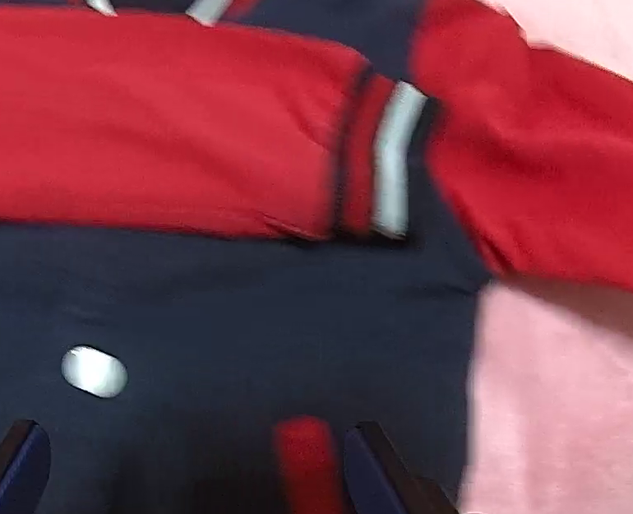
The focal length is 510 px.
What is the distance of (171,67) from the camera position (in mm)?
212

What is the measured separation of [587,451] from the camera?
0.230m

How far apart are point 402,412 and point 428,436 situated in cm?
1.7

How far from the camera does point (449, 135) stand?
0.719 ft

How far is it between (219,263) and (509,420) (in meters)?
0.156

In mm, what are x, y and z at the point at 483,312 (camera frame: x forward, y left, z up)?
(231, -81, -25)

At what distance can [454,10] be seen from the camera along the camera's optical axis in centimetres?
23.3

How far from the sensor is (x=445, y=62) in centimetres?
22.7

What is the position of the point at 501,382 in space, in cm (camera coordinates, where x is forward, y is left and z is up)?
(22.6, -9.1, -5.7)

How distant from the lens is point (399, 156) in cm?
21.2

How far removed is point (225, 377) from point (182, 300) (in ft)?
0.118

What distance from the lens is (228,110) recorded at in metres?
0.209

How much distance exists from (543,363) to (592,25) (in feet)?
0.774

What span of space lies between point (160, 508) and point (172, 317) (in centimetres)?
7.6

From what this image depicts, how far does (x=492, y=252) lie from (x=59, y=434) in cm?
20.1

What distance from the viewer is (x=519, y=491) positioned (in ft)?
0.717

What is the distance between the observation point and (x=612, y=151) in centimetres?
20.8

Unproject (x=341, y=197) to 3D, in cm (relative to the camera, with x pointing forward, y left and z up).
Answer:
(20.5, -1.1, 2.4)
